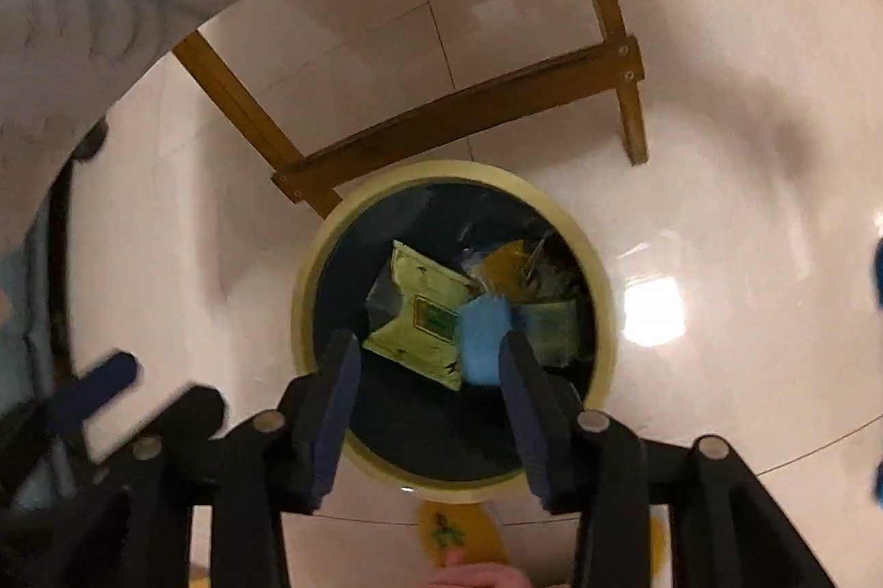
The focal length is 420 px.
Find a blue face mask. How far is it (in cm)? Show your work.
Position in the image: (486, 329)
Opposite edges: (484, 292), (484, 386)
Size in the image = 386 − 292 = 94 px
Real size ≈ 9.0 cm
Distance from the camera = focal length × real size / size in the image = 420 × 9.0 / 94 = 40.2 cm
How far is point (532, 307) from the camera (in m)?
0.420
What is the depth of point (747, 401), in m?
0.372
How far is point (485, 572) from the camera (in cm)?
36.2
